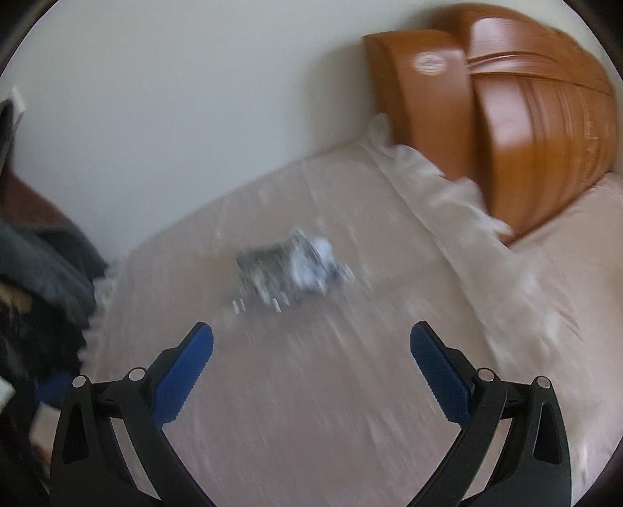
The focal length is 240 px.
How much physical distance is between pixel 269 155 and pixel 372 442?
430mm

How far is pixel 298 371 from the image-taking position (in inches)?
7.76

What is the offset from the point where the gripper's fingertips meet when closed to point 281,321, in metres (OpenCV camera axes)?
(-0.030, 0.027, 0.102)

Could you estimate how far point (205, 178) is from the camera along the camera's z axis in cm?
39.9

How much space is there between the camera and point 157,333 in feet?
0.89

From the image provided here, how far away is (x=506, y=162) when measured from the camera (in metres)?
0.29

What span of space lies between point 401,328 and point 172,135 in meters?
0.43

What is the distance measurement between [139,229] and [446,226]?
1.838ft

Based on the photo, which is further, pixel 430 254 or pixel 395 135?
pixel 395 135

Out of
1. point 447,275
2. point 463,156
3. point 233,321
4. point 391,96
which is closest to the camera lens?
point 447,275

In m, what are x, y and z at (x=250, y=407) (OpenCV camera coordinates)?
(-0.056, 0.139, 0.187)

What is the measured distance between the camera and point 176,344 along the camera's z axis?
0.825 feet

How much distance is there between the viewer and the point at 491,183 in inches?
12.79

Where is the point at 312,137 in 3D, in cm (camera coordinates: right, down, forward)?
(0.4, -21.0, 38.9)

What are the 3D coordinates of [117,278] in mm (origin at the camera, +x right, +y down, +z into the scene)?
(-418, 46, 394)

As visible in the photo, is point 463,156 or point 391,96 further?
point 463,156

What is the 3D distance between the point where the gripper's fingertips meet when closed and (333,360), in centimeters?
8.6

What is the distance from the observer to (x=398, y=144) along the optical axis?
0.33 metres

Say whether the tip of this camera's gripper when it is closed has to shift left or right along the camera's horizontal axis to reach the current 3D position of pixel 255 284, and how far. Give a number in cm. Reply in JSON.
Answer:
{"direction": "left", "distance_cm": 5.2}

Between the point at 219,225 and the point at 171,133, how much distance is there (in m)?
0.19

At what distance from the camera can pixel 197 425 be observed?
0.602 ft

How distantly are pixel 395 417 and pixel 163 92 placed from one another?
504mm

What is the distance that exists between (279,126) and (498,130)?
1.239 feet

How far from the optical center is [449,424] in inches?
5.12

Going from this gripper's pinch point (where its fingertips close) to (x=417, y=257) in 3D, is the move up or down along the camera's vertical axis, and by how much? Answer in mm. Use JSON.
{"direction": "up", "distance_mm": 35}

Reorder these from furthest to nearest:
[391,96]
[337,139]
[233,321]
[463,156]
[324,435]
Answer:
1. [337,139]
2. [463,156]
3. [391,96]
4. [233,321]
5. [324,435]

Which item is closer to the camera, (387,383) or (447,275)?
(387,383)
